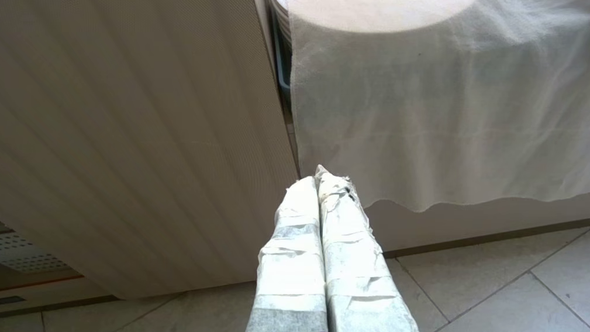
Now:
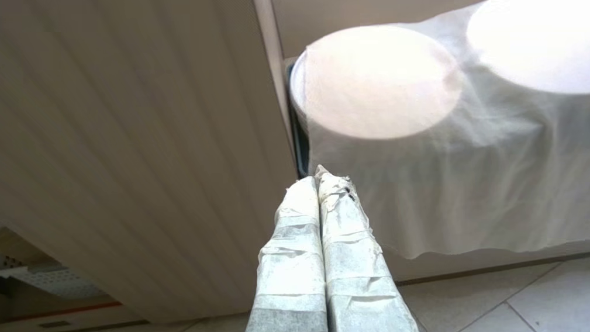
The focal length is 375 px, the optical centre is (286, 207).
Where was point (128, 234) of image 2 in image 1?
[64, 170]
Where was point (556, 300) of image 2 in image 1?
[589, 269]
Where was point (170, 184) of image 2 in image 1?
[103, 89]
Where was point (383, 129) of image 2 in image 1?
[387, 20]
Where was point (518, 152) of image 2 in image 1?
[563, 56]
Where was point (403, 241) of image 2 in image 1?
[411, 188]
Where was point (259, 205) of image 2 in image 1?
[227, 126]
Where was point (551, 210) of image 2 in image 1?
out of view
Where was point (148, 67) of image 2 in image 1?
out of view
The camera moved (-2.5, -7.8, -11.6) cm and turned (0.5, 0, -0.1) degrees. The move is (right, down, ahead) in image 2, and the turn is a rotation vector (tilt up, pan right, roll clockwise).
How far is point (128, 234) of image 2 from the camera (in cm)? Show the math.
Same point in image 1: (64, 170)
Lens distortion: small
Corrected for the turn = (64, 170) rotated by (-0.5, 0, 0.1) degrees = (64, 173)
Disparity in x = 64 - 128 = -64 px
Pixels from centre = 64 - 286 = -222 px
Depth = (focal length * move right - pixels from centre * move ahead) / disparity = (375 * (-2.5) - (-222) * (-11.6)) / (-64) = (-937.5 - 2575.2) / (-64) = -3512.7 / (-64) = 54.9 cm
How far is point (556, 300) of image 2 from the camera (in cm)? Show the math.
Same point in image 1: (589, 269)
Lens distortion: too large to triangulate
Depth by eye: about 76.4 cm
